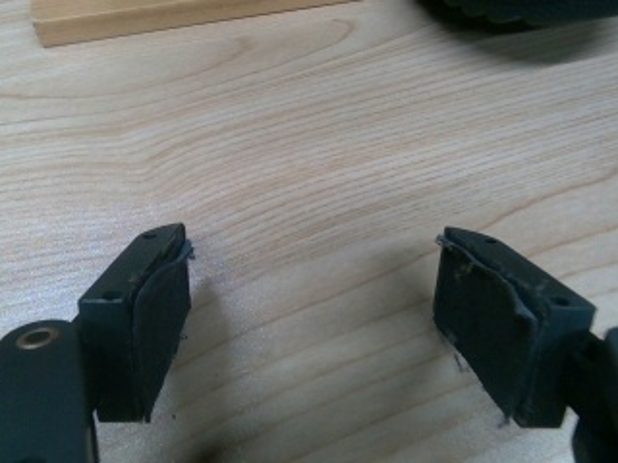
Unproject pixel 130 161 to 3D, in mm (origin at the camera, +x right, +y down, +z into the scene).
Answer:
(-56, -22, 128)

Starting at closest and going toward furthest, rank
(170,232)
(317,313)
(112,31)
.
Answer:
(170,232), (317,313), (112,31)

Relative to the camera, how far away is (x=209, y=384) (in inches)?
3.90

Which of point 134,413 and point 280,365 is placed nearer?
point 134,413

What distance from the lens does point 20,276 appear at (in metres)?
0.107

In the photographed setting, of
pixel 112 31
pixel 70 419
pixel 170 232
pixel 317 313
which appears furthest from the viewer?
pixel 112 31

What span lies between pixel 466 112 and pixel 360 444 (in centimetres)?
11.3

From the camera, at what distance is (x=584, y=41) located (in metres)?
0.174

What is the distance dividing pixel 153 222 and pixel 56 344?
0.061 meters

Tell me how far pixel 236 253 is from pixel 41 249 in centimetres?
5.5

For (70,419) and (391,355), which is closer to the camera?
(70,419)

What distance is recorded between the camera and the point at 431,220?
127 mm

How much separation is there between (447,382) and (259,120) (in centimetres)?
9.6

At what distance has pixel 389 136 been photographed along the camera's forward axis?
0.465ft

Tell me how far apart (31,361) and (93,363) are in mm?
10

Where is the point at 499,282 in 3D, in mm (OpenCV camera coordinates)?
(31, 9, 72)

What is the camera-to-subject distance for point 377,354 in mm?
107

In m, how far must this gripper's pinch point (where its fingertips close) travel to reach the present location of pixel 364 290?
0.017

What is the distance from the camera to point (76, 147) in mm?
128

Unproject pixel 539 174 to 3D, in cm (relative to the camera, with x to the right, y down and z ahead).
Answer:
(7.2, -1.8, 13.9)

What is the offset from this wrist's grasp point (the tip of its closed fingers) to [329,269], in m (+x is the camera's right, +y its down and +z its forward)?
(0.006, 0.003, 0.003)

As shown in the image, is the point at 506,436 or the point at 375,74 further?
the point at 375,74

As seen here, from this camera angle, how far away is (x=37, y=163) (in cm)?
12.4

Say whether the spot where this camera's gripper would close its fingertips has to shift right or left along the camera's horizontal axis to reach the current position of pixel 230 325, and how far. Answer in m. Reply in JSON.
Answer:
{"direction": "left", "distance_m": 0.020}

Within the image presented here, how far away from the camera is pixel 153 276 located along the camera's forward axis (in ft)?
0.246

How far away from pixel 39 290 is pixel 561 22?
0.597ft

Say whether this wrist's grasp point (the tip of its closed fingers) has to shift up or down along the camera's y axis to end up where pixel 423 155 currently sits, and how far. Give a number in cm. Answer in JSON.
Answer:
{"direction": "up", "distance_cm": 3.2}
